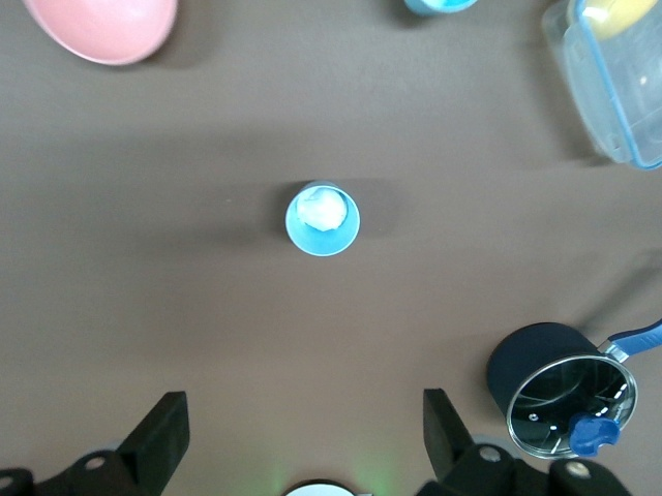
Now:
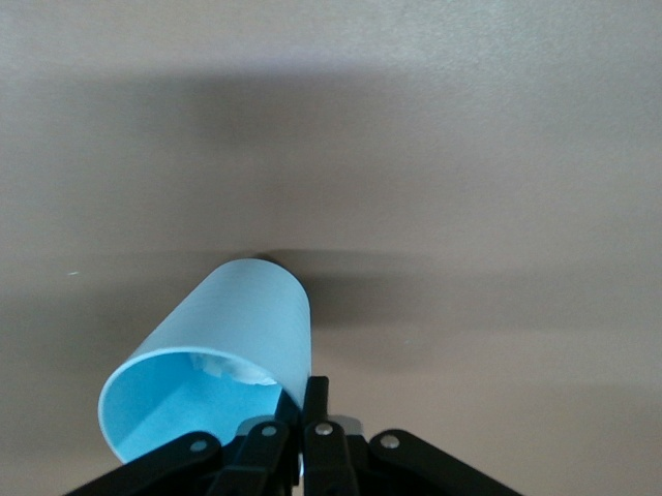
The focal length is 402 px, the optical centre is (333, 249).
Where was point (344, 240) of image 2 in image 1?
[355, 181]
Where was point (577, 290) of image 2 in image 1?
[455, 202]
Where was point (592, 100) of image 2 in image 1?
[449, 121]
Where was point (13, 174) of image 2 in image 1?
[211, 155]
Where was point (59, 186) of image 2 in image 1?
[231, 160]
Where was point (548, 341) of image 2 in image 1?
[446, 227]
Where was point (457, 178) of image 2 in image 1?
[400, 152]
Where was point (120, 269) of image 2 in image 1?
[252, 198]
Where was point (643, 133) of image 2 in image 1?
[470, 133]
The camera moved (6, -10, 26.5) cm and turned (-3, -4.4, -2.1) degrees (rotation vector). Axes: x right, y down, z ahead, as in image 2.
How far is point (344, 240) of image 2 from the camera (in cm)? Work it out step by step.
In image 1: (355, 181)
Lens distortion: small
With the camera's turn undone = (355, 181) rotated by (3, 4.4, 2.1) degrees = (389, 160)
Shift in y = 160 - 240 = -80 px
Pixels from centre = 160 - 249 = -89 px
Depth = (focal length × move down - pixels from centre × move ahead) / shift = (402 × (-10) - (-89) × 26.5) / (-80) = (-4020 - (-2358.5)) / (-80) = -1661.5 / (-80) = 20.8 cm
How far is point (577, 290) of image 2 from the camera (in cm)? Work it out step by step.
In image 1: (455, 202)
Lens distortion: small
With the camera's turn undone = (455, 202) rotated by (3, 4.4, 2.1) degrees = (493, 184)
Shift in y = 184 - 290 = -106 px
Pixels from centre = 184 - 249 = -65 px
Depth = (focal length × move down - pixels from centre × move ahead) / shift = (402 × (-10) - (-65) × 26.5) / (-106) = (-4020 - (-1722.5)) / (-106) = -2297.5 / (-106) = 21.7 cm
